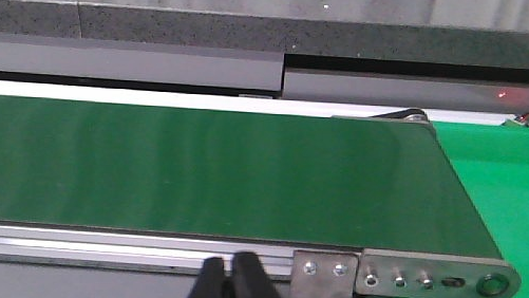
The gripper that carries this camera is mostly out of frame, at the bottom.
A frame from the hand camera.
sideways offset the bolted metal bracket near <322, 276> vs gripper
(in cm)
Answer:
right 4.7
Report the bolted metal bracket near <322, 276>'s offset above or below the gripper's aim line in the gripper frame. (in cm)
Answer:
down 8.7
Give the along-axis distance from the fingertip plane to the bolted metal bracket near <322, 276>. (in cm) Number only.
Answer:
13.7
